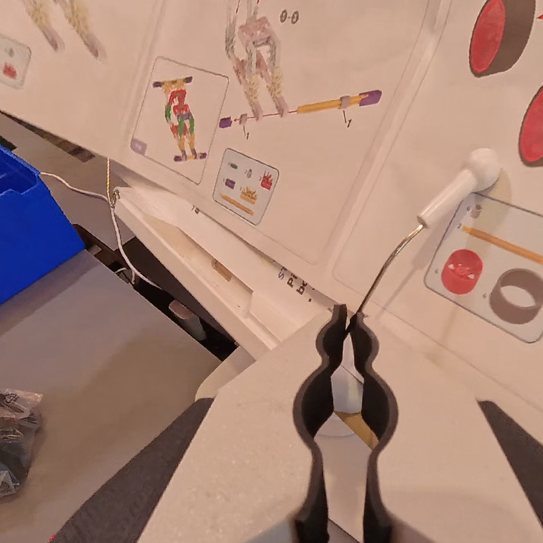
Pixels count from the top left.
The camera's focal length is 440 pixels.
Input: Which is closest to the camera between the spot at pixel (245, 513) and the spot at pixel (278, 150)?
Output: the spot at pixel (245, 513)
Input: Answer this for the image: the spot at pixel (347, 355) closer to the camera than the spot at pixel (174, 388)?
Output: yes
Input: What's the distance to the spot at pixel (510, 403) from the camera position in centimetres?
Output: 10.8 cm
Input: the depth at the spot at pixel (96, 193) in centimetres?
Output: 73.0 cm
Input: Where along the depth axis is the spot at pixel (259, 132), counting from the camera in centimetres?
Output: 20.9 cm
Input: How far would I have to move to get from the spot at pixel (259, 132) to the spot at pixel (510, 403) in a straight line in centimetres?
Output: 15.3 cm
